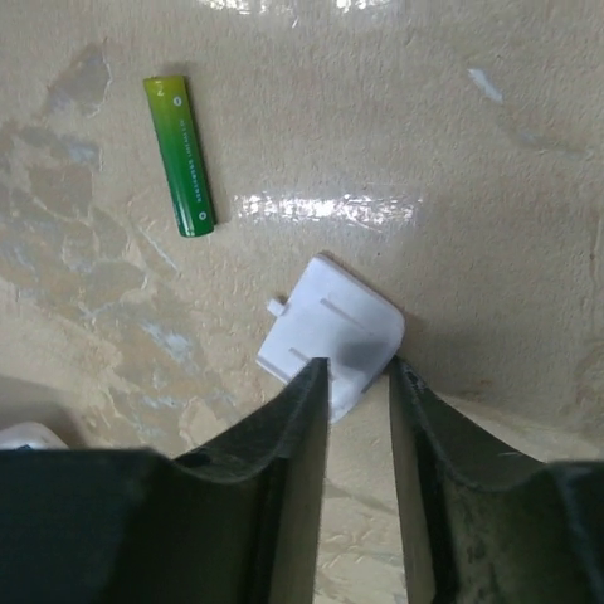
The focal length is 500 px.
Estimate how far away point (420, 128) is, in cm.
11.6
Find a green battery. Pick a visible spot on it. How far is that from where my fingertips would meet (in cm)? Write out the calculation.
Where the fingertips would meet: pixel (357, 369), depth ≈ 14.9 cm
Green battery: pixel (166, 93), depth ≈ 12.6 cm
Ahead = object depth - fingertip depth = 12.6 - 14.9 = -2.3 cm
Right of the fingertips ≈ -4.9 cm
Down from the fingertips ≈ -7.3 cm
Distance = sqrt(ahead^2 + right^2 + down^2) = sqrt((-2.3)^2 + (-4.9)^2 + (-7.3)^2) = 9.1 cm
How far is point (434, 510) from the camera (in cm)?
6.3
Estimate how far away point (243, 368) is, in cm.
17.5
